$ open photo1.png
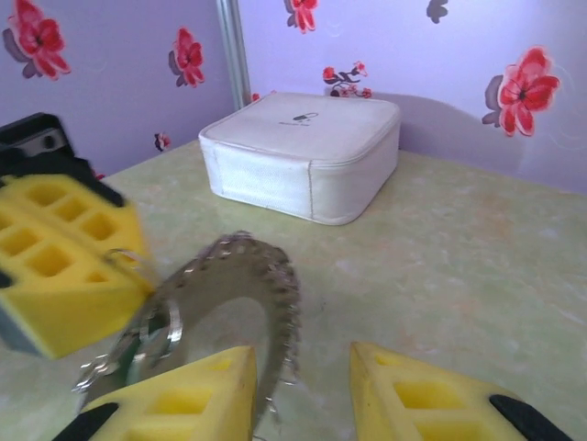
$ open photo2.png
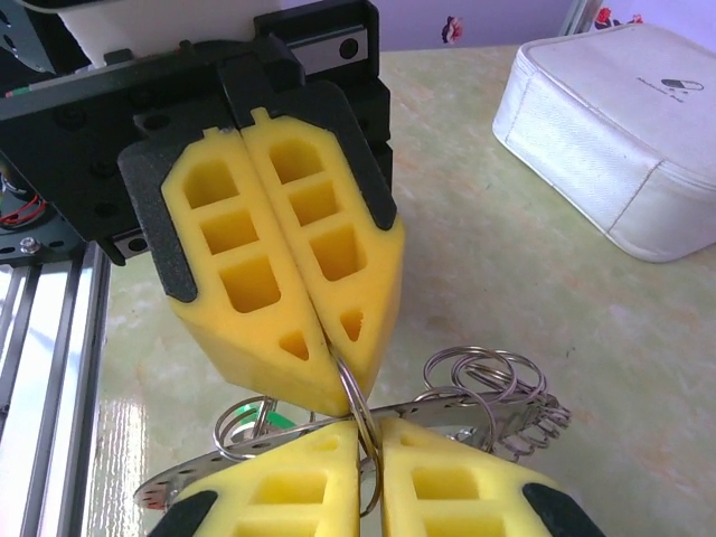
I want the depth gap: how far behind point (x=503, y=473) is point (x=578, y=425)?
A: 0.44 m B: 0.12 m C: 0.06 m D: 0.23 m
D: 0.23 m
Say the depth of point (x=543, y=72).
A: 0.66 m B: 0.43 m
B: 0.43 m
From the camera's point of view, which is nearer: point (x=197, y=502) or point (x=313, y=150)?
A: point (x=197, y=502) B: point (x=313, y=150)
A: point (x=197, y=502)
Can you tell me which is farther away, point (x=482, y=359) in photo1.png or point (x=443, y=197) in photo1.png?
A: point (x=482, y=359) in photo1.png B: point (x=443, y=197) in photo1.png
B: point (x=443, y=197) in photo1.png
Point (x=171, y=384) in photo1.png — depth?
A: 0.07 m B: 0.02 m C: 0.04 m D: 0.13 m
A: 0.07 m
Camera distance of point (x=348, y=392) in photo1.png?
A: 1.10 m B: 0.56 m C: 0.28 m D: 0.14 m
C: 0.28 m
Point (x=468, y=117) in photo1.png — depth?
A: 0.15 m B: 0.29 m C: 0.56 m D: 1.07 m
C: 0.56 m
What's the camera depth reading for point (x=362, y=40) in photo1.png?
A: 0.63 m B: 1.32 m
A: 0.63 m
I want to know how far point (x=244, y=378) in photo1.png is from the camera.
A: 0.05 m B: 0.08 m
B: 0.08 m
